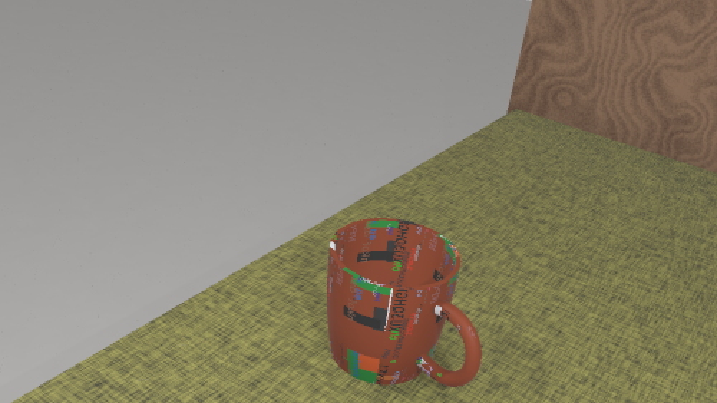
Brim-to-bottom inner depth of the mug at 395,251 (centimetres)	8
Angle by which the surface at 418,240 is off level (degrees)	89
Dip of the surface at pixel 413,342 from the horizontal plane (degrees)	84
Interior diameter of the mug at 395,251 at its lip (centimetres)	8
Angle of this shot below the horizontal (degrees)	28
